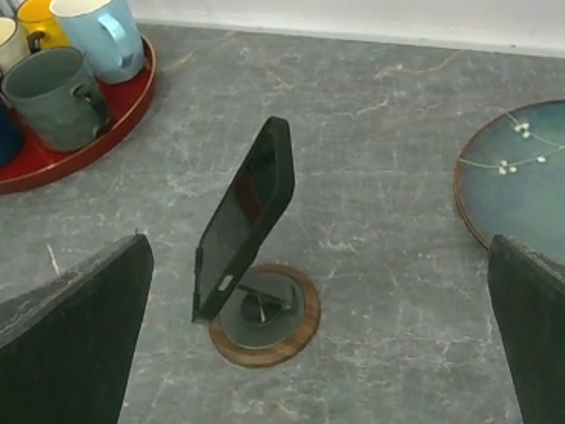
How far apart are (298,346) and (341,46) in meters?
0.396

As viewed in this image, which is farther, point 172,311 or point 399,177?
point 399,177

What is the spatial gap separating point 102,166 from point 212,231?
0.867 feet

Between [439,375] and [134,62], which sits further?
[134,62]

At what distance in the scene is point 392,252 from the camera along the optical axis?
1.702ft

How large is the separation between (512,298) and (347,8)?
0.665m

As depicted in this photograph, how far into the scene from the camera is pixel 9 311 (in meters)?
0.102

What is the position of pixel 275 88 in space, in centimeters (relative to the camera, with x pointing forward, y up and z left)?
(69.7, 14.5, 0.7)

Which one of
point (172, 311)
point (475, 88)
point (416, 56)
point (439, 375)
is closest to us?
point (439, 375)

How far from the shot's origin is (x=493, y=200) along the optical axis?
51.5 cm

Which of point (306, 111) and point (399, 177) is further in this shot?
point (306, 111)

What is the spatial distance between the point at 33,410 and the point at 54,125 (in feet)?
1.996

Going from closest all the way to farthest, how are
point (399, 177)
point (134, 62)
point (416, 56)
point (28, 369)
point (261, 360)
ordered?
point (28, 369)
point (261, 360)
point (399, 177)
point (416, 56)
point (134, 62)

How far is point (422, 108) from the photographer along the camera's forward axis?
24.55 inches

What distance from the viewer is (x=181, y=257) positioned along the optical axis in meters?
0.566

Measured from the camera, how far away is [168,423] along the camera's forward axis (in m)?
0.468

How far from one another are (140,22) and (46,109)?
0.284 metres

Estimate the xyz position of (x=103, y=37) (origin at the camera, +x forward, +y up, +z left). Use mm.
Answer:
(690, 200, 204)

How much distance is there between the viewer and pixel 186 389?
48.1cm

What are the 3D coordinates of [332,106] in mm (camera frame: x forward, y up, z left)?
(654, 116, -56)

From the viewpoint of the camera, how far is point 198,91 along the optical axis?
2.370ft

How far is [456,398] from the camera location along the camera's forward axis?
429 millimetres

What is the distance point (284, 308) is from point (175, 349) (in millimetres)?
97
